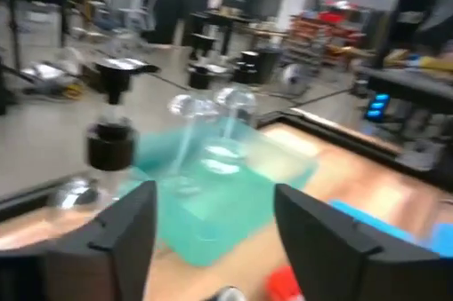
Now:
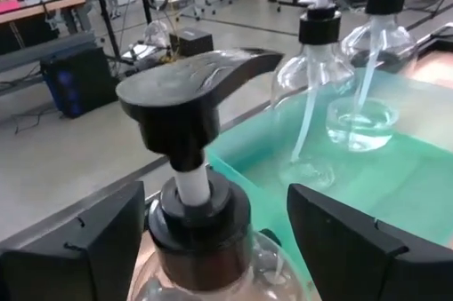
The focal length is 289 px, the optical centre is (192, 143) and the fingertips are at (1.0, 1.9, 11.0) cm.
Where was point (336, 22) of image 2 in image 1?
[211, 78]
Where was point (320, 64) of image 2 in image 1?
[198, 101]
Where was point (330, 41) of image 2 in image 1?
[206, 88]
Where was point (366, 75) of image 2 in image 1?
[228, 120]
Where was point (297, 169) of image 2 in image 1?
[174, 178]
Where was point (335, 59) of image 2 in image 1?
[208, 101]
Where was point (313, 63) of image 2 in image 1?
[194, 100]
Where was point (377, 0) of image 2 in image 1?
[239, 73]
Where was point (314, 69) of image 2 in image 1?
[194, 104]
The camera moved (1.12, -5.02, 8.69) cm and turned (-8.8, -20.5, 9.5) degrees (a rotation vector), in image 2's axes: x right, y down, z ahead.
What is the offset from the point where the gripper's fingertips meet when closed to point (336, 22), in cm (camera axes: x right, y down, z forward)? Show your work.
Same point in image 1: (211, 78)
Lens distortion: small, but the parallax is too slight for a reliable depth
Estimated depth ≈ 23.1 cm
Right of the camera ≈ 11.6 cm
Down from the camera ≈ -9.8 cm
Offset = (right, down, depth) - fingertips = (11.6, -9.8, 23.1) - (1.0, 1.9, 11.0) = (10.6, -11.7, 12.1) cm
Between the fingers? no
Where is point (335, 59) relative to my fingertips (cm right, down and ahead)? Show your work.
Same point in image 1: (208, 101)
Lens distortion: small, but the parallax is too slight for a reliable depth
Estimated depth ≈ 25.4 cm
Right of the camera ≈ 12.7 cm
Down from the camera ≈ -7.5 cm
Offset = (right, down, depth) - fingertips = (12.7, -7.5, 25.4) - (1.0, 1.9, 11.0) = (11.7, -9.4, 14.4) cm
Between the fingers? no
